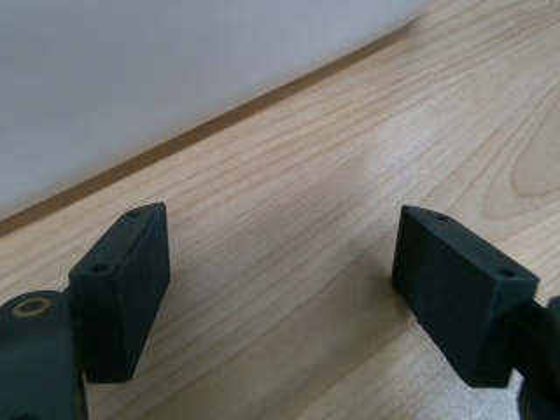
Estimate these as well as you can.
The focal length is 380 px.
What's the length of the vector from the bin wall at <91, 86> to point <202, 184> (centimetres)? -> 4.5 cm.
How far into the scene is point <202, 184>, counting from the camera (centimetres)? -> 12.0 cm.
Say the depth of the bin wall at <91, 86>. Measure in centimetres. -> 8.6 cm.
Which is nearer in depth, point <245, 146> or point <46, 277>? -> Point <46, 277>.
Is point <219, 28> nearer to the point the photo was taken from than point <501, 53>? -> Yes.
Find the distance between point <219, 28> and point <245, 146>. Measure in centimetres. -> 4.1 cm.
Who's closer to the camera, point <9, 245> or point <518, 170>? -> Point <9, 245>.
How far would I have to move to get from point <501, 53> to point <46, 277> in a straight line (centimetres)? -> 18.8 cm.
